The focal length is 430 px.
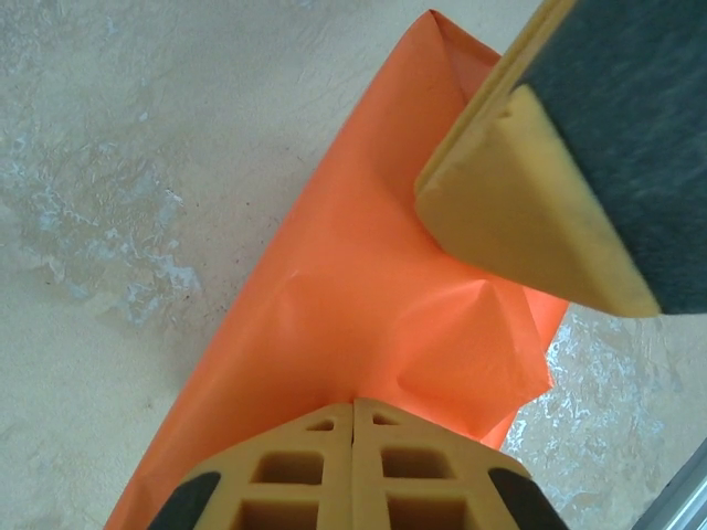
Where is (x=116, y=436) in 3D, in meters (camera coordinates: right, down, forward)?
(-0.121, 0.091, 0.222)

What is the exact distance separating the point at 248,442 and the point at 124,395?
0.185 m

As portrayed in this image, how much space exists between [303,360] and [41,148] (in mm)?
218

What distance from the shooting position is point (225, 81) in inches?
9.51

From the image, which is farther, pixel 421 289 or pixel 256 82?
pixel 256 82

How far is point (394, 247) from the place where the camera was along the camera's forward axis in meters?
0.088

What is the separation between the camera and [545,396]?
266 millimetres

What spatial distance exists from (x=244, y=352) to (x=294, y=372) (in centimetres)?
1.1

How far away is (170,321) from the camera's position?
230 mm

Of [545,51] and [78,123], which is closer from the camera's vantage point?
[545,51]

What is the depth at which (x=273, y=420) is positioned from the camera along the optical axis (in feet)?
0.293

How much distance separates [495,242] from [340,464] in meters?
0.043

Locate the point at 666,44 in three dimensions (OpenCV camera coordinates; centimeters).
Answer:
(3.1, -2.1, 4.2)

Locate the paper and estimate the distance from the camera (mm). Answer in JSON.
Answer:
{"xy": [365, 298], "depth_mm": 87}

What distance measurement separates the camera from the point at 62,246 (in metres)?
0.222

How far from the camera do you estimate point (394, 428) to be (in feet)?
0.252

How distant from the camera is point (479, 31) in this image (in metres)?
0.270

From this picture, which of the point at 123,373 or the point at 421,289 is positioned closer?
the point at 421,289
